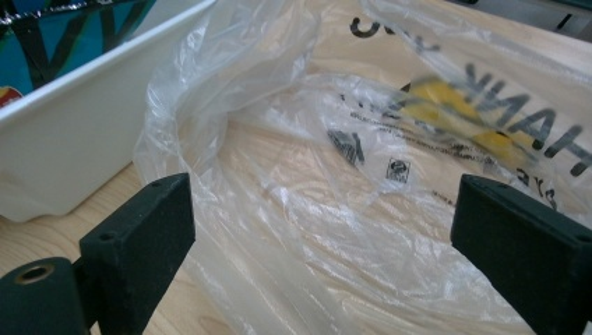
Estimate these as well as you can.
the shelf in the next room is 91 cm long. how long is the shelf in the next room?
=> the shelf in the next room is 91 cm long.
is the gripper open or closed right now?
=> the gripper is open, with a wide gap between its two fingers.
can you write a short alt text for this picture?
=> a clear printed plastic bag lies crumpled on a wooden surface beside a white bin, seen between two black gripper fingers.
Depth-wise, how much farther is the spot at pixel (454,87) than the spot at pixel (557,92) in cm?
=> Roughly 3.8 centimeters.
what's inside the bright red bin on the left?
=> the bin is white, not red
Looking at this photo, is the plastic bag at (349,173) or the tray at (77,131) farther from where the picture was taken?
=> The plastic bag.
